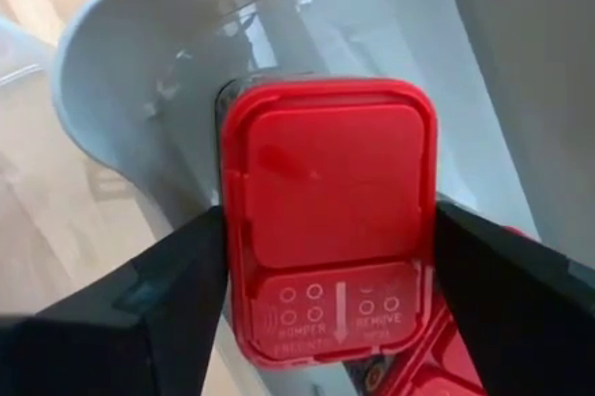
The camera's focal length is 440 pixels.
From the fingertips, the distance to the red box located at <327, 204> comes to 2.0 cm.
